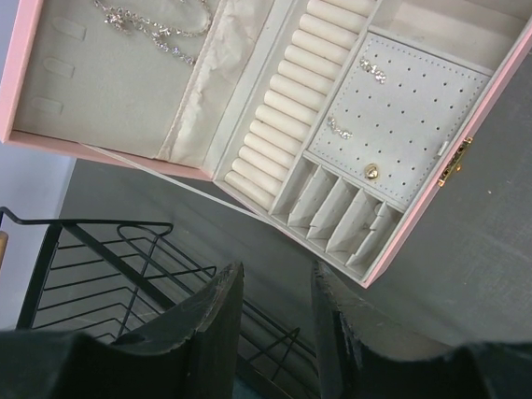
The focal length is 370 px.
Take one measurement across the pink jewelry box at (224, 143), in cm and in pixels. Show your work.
True size ≈ 29.5 cm
Edges: (12, 143), (469, 143)
Apparent size = 469 - 12 = 457 px
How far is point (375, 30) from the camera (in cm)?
27.5
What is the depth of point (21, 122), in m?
0.223
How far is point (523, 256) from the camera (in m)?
0.302
